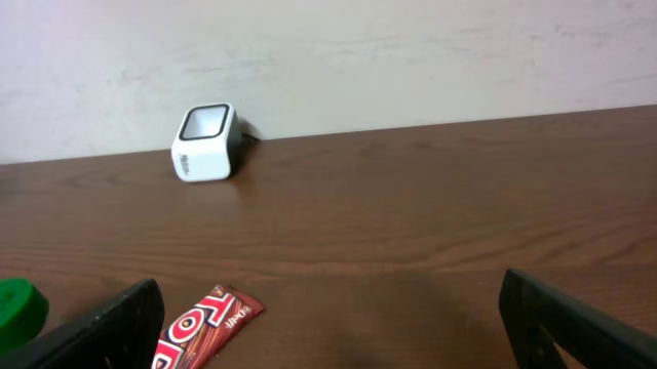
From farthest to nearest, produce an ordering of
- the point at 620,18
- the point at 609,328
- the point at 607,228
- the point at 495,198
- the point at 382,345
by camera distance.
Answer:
1. the point at 620,18
2. the point at 495,198
3. the point at 607,228
4. the point at 382,345
5. the point at 609,328

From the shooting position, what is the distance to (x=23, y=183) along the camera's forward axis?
59.6 centimetres

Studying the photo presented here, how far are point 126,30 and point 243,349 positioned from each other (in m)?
0.527

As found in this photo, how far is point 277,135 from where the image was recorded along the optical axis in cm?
60.4

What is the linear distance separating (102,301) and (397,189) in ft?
1.140

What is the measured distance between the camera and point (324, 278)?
31.9 cm

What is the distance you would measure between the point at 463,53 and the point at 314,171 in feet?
0.951

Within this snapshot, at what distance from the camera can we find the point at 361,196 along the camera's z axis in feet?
1.383

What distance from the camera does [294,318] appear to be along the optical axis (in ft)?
0.937

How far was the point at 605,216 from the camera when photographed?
33.3 centimetres

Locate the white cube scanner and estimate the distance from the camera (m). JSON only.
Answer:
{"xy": [205, 142], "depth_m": 0.477}

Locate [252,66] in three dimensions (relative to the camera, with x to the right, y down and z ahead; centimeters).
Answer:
(-12.0, -19.1, 54.3)

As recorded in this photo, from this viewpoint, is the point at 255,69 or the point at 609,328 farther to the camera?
the point at 255,69

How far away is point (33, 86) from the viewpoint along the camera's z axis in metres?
0.594

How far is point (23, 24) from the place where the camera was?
539 mm

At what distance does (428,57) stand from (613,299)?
1.273 ft

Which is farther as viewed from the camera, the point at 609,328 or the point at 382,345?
the point at 382,345

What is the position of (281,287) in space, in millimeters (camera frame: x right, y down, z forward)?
(-41, 99, 316)
